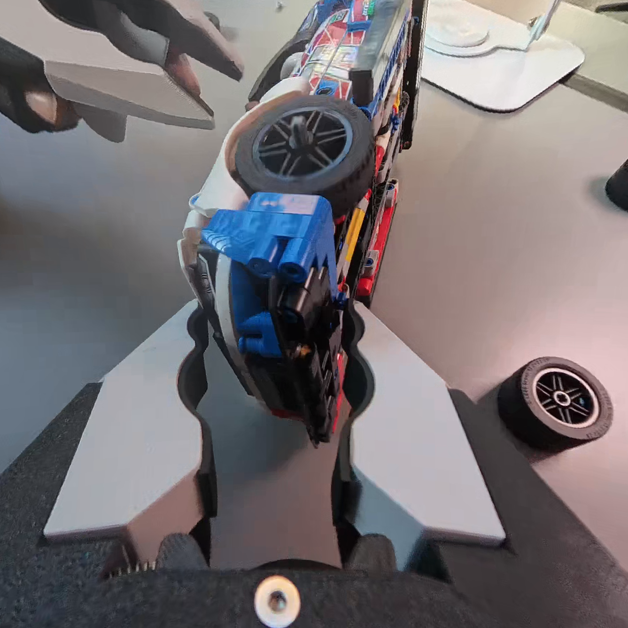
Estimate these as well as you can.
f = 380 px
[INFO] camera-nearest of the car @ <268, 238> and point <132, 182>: car @ <268, 238>
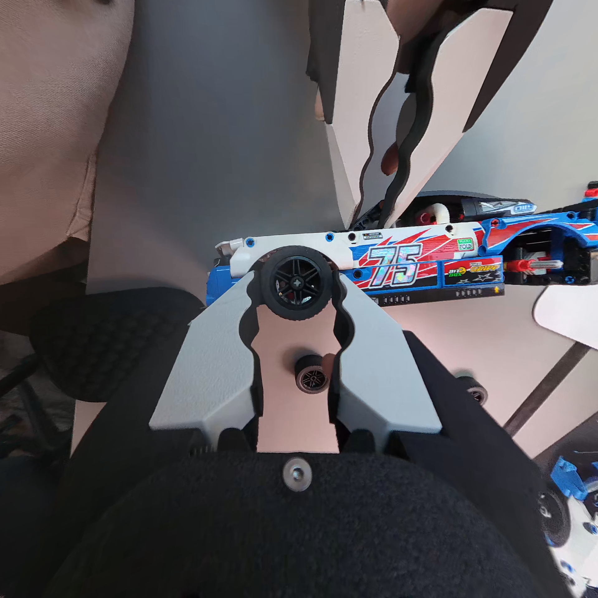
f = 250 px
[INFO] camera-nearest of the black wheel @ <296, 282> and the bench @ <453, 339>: black wheel
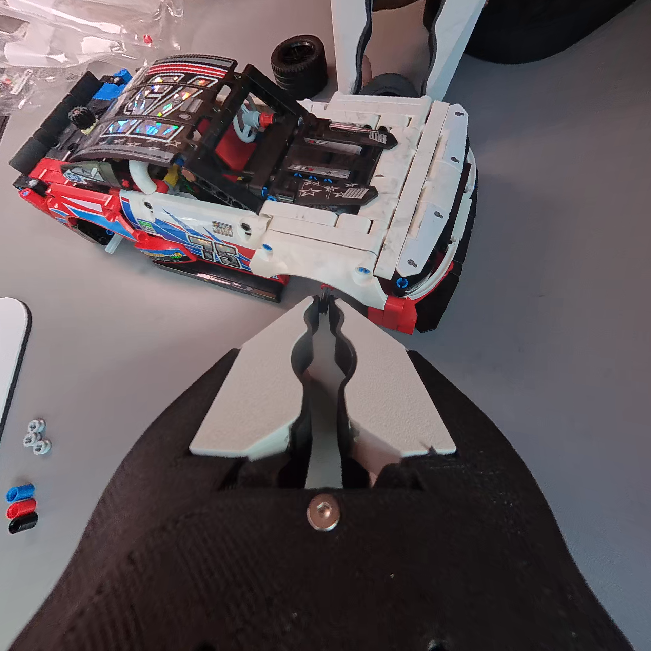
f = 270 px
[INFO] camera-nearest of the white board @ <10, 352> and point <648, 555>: point <648, 555>
